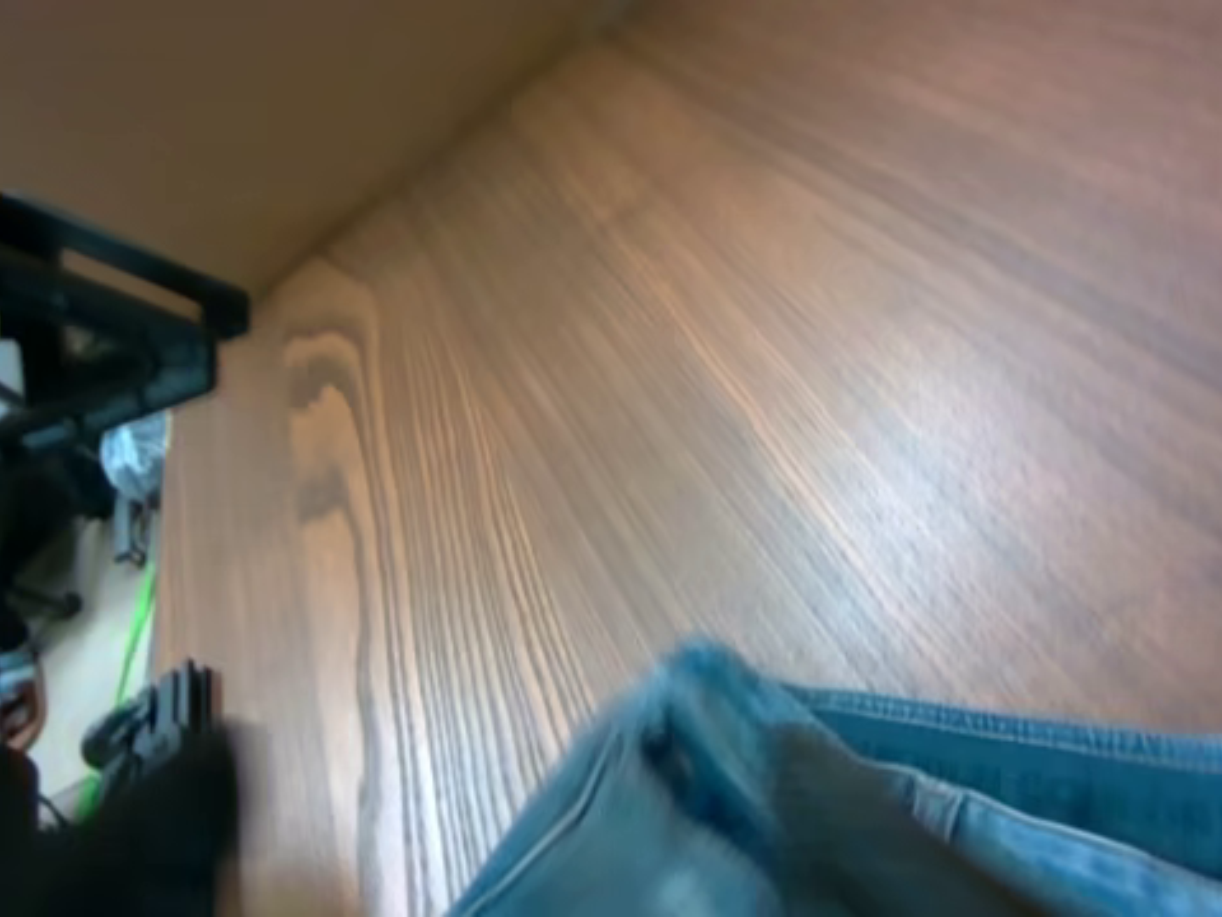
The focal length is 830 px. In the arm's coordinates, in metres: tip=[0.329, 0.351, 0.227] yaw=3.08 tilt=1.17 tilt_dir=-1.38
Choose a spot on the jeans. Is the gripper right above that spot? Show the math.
Jeans: pixel (719, 780)
Going straight down, the gripper lands: below the picture
Gap right in the picture ≈ -0.044 m
Gap up in the picture ≈ 0.068 m
Picture right, in the arm's axes = (cos(yaw), sin(yaw)) = (cos(3.08), sin(3.08)) = (-0.998, 0.062)
Picture up, in the arm's axes = (-sin(yaw), cos(yaw)) = (-0.062, -0.998)
Move = gap right × picture right + gap up × picture up = -0.044 × (-0.998, 0.062) + 0.068 × (-0.062, -0.998) = (0.040, -0.071) m
Goal = tip + move = (0.329, 0.351) + (0.040, -0.071) = (0.369, 0.280) m
Length of the move = √(0.040² + (-0.071)²) = 0.081 m
Lined up (within 0.02 m)? 0.081 ≥ 0.02, so no
